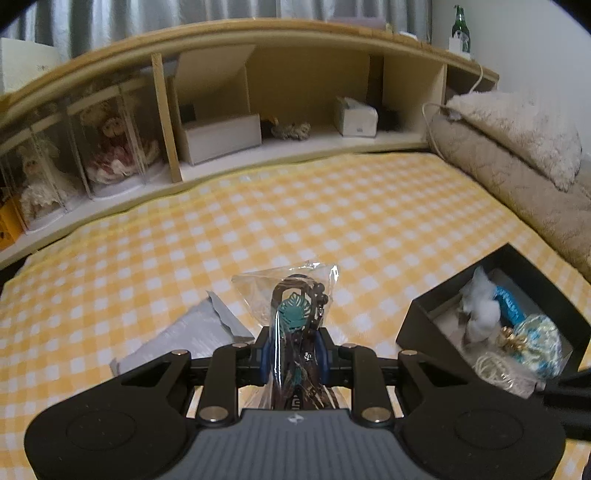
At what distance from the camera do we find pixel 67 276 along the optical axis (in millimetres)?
309

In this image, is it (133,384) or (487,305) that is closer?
(133,384)

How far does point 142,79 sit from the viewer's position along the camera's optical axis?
1.151 feet

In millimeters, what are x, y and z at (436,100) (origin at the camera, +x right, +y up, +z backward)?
(397, 476, -592)

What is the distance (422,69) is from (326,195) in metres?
0.565

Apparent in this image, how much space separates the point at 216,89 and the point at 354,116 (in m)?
0.345

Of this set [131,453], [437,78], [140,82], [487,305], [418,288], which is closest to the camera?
[131,453]

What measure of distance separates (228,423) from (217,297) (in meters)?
0.245

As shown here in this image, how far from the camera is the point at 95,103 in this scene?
12.73 inches

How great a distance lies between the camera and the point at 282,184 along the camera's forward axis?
0.481 m

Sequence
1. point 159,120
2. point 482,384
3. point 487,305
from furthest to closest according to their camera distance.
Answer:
point 159,120 → point 487,305 → point 482,384

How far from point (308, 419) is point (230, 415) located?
2.0 cm

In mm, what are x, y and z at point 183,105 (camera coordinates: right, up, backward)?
(-292, 427, -584)

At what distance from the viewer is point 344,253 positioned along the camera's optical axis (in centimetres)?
36.0

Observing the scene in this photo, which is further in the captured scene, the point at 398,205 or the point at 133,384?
the point at 398,205

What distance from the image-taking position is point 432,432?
50 millimetres

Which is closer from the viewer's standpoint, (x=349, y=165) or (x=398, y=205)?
(x=398, y=205)

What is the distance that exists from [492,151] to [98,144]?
35.09 inches

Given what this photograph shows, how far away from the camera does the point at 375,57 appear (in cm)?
66.7

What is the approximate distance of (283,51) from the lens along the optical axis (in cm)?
56.7

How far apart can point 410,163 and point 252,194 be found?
1.271 ft

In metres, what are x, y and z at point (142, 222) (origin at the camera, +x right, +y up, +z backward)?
(-0.254, 0.078, -0.402)

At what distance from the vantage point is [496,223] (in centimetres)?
42.7
